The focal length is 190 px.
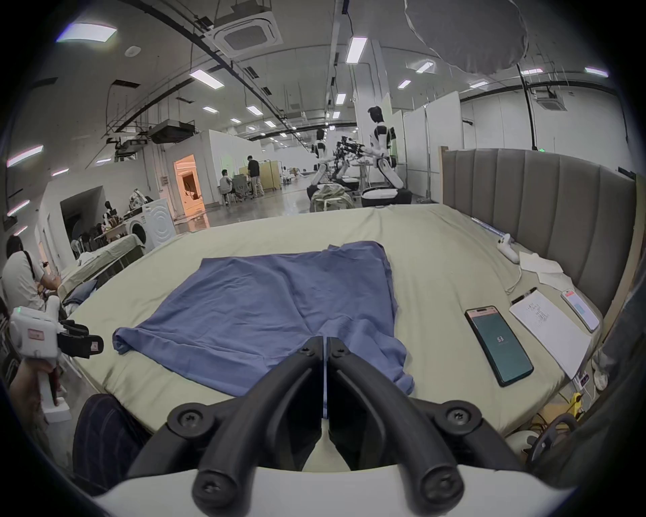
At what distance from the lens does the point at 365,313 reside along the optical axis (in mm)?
321

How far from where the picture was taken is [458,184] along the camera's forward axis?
32.53 inches

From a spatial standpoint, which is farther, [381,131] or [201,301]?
[381,131]

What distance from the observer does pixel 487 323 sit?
0.243m

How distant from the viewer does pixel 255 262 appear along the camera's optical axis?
1.788ft

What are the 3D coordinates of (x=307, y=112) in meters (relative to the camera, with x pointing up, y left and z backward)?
(6.657, 0.725, -7.068)

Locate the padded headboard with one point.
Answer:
(542,216)

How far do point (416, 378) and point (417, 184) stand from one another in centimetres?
407.4

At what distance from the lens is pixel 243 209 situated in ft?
15.999

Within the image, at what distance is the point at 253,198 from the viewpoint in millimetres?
6533

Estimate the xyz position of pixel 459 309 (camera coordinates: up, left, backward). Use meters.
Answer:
(-0.096, -0.258, -0.297)

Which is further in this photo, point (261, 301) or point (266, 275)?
point (266, 275)

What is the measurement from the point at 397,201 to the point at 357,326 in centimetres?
249.7

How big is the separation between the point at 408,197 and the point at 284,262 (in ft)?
8.085

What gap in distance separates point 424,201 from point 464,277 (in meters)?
3.307

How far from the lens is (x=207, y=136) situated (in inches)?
213.63

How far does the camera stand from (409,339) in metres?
0.266

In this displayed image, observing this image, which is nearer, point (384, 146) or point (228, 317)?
point (228, 317)
